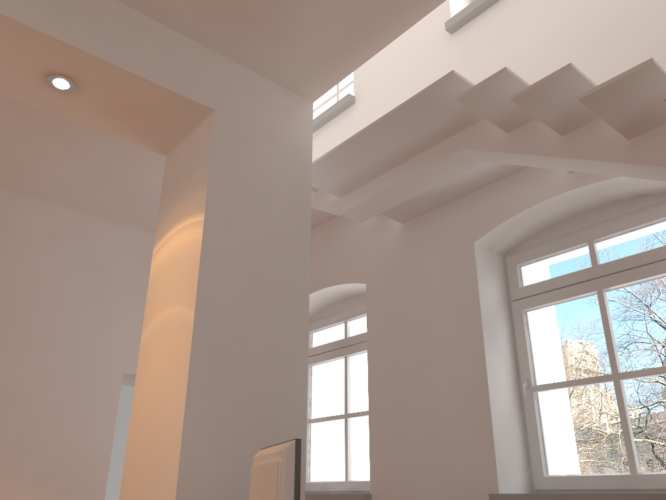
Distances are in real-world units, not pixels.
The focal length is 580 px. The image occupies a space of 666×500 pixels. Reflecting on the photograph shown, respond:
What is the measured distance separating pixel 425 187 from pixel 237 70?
55.7 inches

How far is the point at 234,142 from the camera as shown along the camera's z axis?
129 inches

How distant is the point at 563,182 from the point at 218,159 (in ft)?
6.98

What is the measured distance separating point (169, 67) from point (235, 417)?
1887 millimetres

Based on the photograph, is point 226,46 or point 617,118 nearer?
point 617,118

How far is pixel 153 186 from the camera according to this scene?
16.0ft

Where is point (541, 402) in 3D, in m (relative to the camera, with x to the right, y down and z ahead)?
(1.45, 1.05, 4.00)

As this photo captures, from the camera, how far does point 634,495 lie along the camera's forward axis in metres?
2.78

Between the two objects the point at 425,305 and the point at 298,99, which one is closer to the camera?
the point at 298,99

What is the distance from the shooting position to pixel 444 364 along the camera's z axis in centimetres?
397

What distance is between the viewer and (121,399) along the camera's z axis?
27.3 ft

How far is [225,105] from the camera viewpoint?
332 cm

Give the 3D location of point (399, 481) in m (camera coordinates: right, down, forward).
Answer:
(0.46, 1.61, 4.01)

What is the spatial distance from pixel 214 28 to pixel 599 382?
10.0 ft

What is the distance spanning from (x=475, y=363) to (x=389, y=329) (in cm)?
86

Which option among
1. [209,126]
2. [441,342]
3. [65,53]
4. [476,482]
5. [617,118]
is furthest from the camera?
[441,342]

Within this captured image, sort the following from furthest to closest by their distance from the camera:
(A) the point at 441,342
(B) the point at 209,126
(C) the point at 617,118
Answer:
(A) the point at 441,342 > (B) the point at 209,126 > (C) the point at 617,118

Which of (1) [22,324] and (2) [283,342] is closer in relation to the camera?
(2) [283,342]

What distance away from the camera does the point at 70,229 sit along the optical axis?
5213 mm

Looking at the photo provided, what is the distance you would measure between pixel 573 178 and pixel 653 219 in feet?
1.70

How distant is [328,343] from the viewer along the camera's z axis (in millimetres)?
5530

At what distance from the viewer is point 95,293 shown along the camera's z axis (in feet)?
17.0

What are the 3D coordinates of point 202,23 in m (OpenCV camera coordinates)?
(-0.72, -1.25, 3.20)
